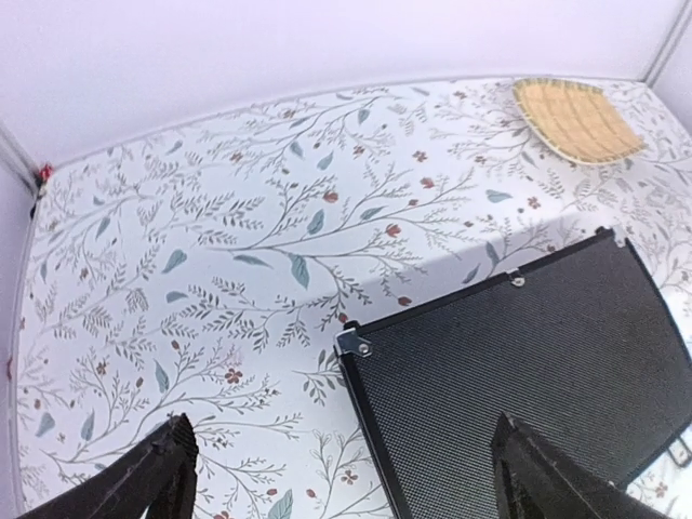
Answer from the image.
What's the z-distance of the spot at (630,369) from the camera? Answer: 0.226 m
What's the z-distance of the spot at (382,218) from the camera? Answer: 0.367 m
What's the z-distance of the spot at (157,195) from the camera? Answer: 0.388 m
What's the z-distance of the spot at (590,145) from the camera? Answer: 0.415 m
What's the z-distance of the spot at (391,175) from the camera? Answer: 0.395 m
What's the z-distance of the spot at (546,92) from the camera? Answer: 0.447 m
Could you estimate how far the spot at (351,195) is from the camera? Answer: 0.382 m
